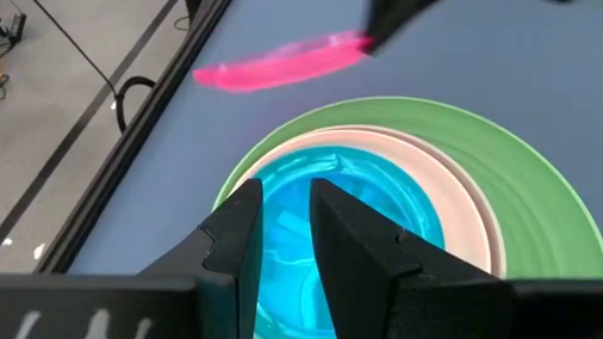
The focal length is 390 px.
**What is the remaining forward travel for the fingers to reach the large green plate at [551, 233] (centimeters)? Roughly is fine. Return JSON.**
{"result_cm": 11}

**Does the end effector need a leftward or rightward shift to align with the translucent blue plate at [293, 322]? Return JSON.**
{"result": "right"}

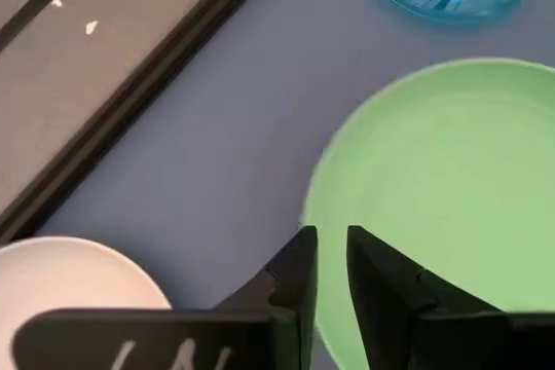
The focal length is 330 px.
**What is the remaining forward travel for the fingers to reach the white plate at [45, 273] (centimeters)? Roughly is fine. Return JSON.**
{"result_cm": 11}

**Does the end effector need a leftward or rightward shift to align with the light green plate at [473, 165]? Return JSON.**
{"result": "right"}

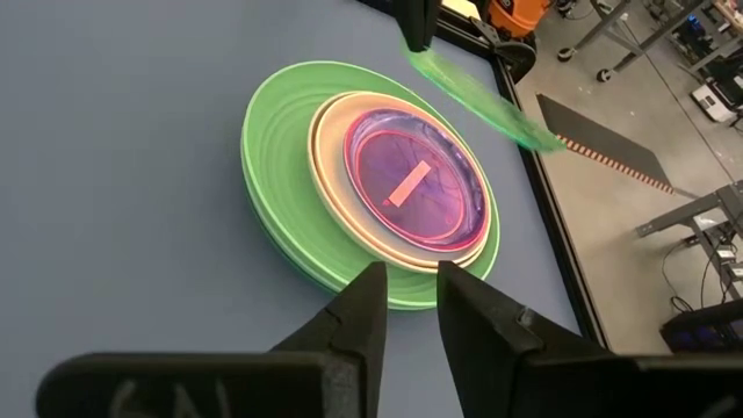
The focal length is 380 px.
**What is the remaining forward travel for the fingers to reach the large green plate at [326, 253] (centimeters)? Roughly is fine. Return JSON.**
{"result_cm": 14}

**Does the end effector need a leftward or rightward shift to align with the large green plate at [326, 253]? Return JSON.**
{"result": "left"}

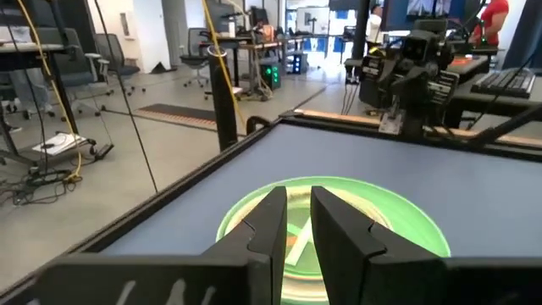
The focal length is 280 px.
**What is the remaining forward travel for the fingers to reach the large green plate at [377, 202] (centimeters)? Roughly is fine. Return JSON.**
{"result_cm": 24}

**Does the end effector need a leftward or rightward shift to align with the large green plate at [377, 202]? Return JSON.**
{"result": "right"}

